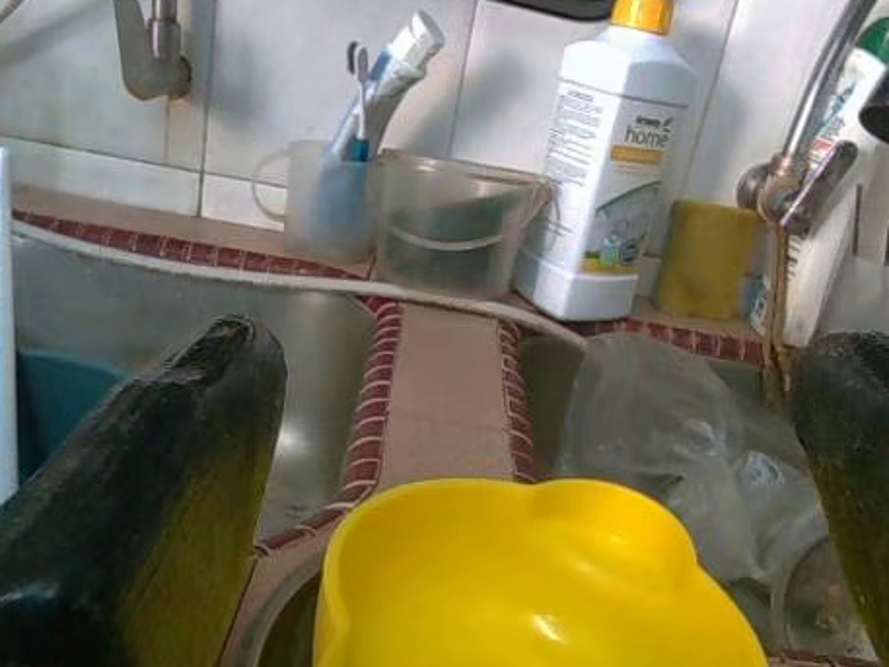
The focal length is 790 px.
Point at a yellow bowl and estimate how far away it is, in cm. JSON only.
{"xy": [524, 638], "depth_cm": 23.2}
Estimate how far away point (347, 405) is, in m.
0.54
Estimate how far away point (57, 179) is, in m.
0.63
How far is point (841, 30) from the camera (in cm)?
56.3
